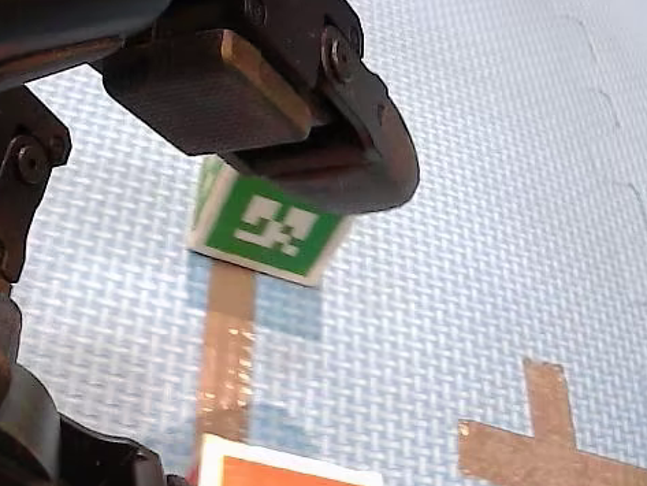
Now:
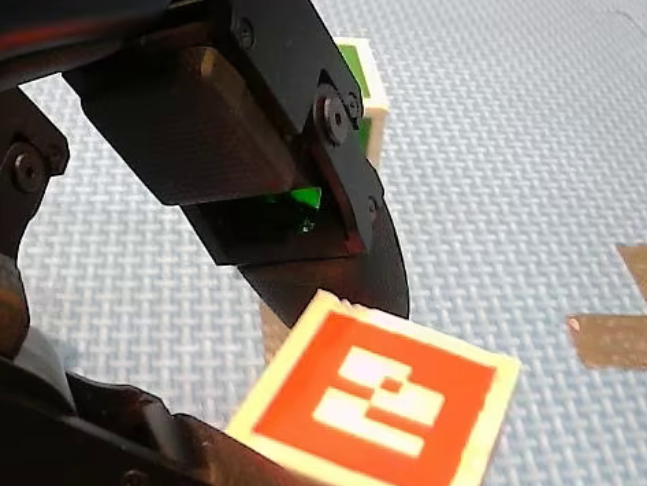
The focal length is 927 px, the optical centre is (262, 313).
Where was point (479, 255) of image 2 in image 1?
[402, 337]
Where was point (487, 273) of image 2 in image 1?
[404, 358]
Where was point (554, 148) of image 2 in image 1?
[498, 238]
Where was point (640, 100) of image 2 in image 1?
[592, 203]
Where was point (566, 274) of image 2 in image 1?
[472, 377]
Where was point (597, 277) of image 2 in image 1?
[497, 387]
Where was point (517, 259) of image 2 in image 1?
[433, 351]
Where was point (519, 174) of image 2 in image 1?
[459, 259]
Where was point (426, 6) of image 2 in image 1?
[424, 37]
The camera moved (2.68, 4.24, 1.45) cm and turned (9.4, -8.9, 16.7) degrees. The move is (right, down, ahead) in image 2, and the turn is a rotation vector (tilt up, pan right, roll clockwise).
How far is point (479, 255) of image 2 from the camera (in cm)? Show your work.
Match in image 1: (402, 337)
Lens distortion: too large to triangulate
Depth by eye ≈ 21.5 cm
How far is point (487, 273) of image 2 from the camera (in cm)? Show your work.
Match in image 1: (404, 358)
Lens distortion: too large to triangulate
Depth by eye ≈ 21.0 cm
